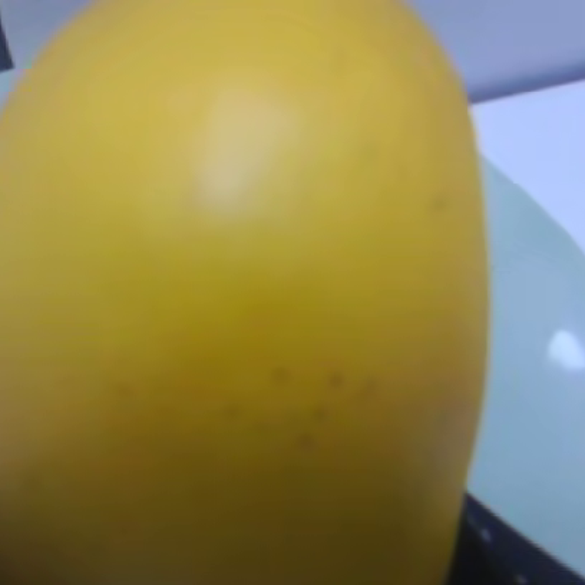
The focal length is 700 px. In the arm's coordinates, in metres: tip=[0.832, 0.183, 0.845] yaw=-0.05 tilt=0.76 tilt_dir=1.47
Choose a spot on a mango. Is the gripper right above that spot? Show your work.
Mango: at (205, 344)
Where the gripper would land: (208, 526)
Gap right in the image ≈ -0.004 m
Gap up in the image ≈ 0.010 m
Image right, in the arm's axes = (cos(yaw), sin(yaw)) = (cos(-0.05), sin(-0.05)) = (0.999, -0.050)
Image up, in the arm's axes = (-sin(yaw), cos(yaw)) = (0.050, 0.999)
Move = gap right × image right + gap up × image up = -0.004 × (0.999, -0.050) + 0.010 × (0.050, 0.999) = (-0.003, 0.010) m
Goal = tip + move = (0.832, 0.183) + (-0.003, 0.010) = (0.829, 0.193) m
Distance to move = √((-0.003)² + 0.010²) = 0.010 m
Lined up (within 0.02 m)? 0.010 < 0.02, so yes
